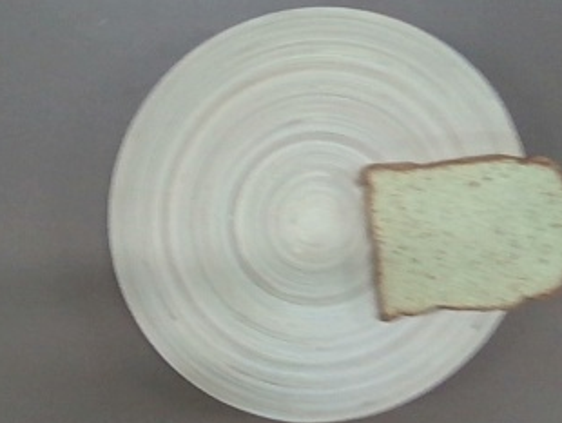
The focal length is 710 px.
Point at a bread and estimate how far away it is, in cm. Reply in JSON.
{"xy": [472, 231], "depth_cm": 49.5}
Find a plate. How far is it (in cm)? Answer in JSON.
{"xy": [238, 222], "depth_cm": 52.3}
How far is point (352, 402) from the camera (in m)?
0.546
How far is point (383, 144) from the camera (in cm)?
51.0
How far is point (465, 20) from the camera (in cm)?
51.1
